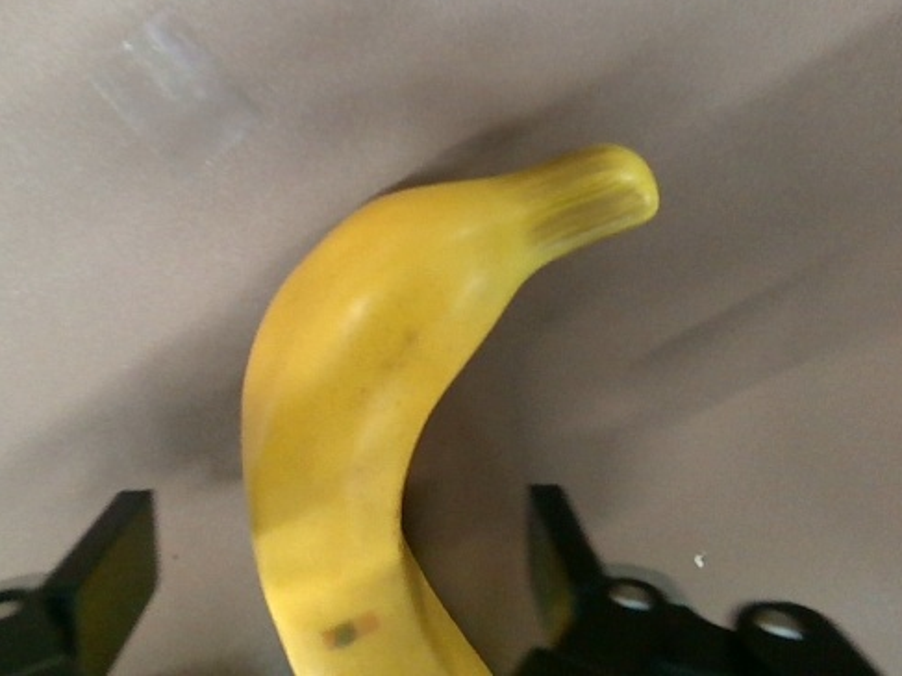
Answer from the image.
> I'm trying to aim at the banana seen at (373, 325) — tell me the sideways and up/down shift. (Unit: centimetres) Positive means right and down.
(0.8, -5.0)
